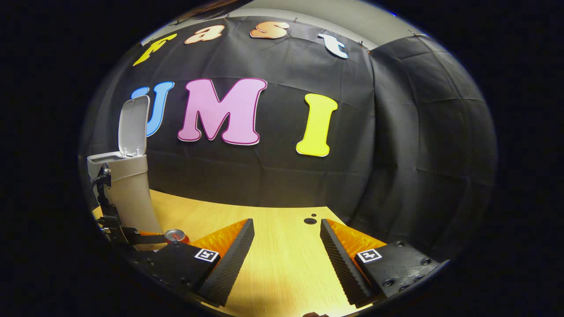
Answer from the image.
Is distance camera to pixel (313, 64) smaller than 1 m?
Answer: Yes
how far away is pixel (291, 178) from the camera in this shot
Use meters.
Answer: About 0.61 m
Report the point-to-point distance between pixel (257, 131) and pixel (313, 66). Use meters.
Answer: About 0.43 m
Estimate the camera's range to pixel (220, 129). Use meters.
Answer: About 0.47 m
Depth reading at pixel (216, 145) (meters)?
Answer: About 0.49 m
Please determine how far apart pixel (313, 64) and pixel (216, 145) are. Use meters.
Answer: About 0.58 m
